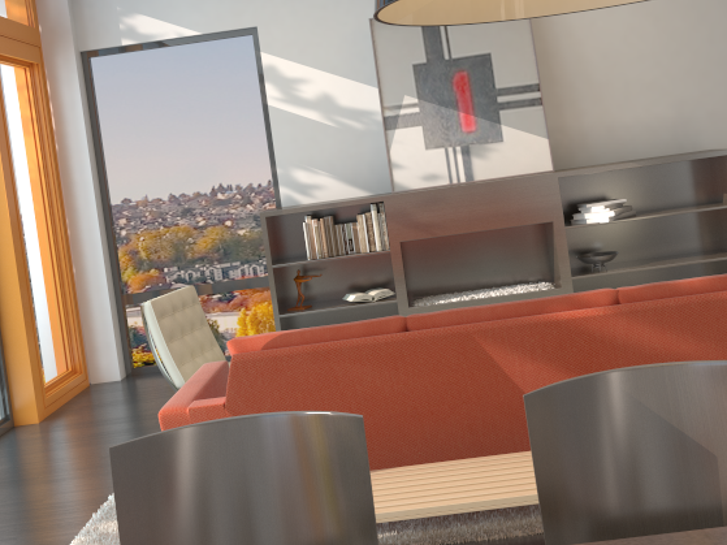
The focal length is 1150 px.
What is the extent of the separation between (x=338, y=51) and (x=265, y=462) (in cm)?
688

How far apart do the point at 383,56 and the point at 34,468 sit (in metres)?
4.01

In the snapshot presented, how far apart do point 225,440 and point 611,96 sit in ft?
23.2

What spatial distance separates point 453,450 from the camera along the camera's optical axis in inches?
167

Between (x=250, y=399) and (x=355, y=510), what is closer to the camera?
(x=355, y=510)

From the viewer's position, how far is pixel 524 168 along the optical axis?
8492mm

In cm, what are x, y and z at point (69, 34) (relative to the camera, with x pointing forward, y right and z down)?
(873, -226, -183)

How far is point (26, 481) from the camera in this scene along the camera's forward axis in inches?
241

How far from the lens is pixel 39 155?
8.62 meters

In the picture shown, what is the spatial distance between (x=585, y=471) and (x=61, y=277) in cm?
710

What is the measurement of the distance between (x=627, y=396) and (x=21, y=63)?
7.06 meters

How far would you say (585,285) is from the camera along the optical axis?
8.78 m

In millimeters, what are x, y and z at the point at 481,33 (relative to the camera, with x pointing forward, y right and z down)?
(8588, 892, -1800)

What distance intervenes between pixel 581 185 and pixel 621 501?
669cm

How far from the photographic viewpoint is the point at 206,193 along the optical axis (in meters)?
9.03

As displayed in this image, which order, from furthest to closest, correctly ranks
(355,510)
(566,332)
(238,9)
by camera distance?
(238,9)
(566,332)
(355,510)

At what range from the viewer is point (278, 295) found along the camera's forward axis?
848 cm

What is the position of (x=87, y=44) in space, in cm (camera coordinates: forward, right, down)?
(887, -215, -177)

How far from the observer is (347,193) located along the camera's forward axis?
29.3ft

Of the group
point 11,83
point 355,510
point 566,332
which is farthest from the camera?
point 11,83

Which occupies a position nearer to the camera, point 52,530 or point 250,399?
point 250,399

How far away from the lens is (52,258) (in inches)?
343
